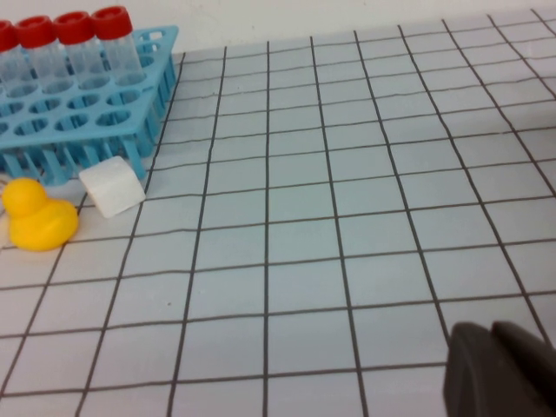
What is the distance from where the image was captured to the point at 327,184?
335 mm

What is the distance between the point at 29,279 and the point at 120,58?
16.2cm

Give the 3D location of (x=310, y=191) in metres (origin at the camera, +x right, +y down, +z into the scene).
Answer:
(0.025, -0.015, 0.331)

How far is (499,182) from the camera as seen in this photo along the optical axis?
31.7 cm

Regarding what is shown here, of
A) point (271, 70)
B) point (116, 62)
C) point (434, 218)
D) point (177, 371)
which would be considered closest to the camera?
point (177, 371)

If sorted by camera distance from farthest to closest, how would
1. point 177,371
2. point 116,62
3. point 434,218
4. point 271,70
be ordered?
point 271,70
point 116,62
point 434,218
point 177,371

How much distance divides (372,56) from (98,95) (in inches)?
9.19

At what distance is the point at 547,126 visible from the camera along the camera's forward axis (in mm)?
355

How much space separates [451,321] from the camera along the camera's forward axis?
24.9cm

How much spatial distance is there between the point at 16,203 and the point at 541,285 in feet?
0.929

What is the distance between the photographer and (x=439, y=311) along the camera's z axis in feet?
0.831

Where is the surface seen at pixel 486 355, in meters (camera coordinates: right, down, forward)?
(0.038, 0.025, 0.095)

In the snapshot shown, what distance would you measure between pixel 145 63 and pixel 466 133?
0.242 metres

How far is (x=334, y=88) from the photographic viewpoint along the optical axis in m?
0.425

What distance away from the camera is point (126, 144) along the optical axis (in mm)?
339

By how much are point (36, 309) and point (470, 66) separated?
362 millimetres

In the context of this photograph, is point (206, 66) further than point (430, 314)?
Yes

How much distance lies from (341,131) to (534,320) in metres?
0.186

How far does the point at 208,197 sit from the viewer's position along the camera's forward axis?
1.107ft

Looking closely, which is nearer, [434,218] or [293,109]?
[434,218]

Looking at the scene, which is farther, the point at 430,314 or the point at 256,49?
the point at 256,49

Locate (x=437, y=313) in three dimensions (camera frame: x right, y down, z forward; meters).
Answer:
(0.079, 0.047, 0.253)

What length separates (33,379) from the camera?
24.8 centimetres
